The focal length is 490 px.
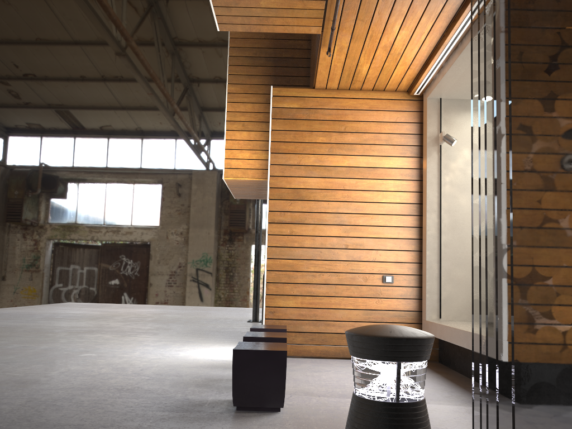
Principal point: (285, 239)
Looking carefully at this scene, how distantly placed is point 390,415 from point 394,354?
0.17 meters

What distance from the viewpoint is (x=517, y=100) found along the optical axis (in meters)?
1.08

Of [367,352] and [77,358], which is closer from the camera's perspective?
[367,352]

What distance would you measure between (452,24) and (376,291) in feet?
9.08

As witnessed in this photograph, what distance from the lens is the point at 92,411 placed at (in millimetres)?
3025

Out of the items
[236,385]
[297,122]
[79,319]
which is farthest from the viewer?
[79,319]

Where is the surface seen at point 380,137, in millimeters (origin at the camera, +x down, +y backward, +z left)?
(-1168, -5659, -1083)

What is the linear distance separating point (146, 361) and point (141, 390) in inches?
53.2

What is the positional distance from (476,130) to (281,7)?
323cm

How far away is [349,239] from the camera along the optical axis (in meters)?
5.56

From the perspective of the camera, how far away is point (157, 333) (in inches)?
295

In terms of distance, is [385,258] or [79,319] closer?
[385,258]

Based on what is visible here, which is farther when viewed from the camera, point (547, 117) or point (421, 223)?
point (421, 223)

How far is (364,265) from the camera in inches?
218

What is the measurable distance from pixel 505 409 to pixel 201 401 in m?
2.60

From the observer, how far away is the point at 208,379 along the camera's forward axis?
4.14 meters

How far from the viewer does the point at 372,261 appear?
555 centimetres

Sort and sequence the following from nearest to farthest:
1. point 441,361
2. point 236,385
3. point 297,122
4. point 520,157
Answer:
1. point 520,157
2. point 236,385
3. point 441,361
4. point 297,122

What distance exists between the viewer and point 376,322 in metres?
5.49

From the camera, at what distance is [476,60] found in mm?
1320

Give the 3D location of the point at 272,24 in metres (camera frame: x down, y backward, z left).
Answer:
(-1.88, -4.34, 0.12)

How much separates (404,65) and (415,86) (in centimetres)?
44

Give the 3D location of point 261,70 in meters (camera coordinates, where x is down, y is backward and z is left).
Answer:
(-2.38, -6.95, 0.34)
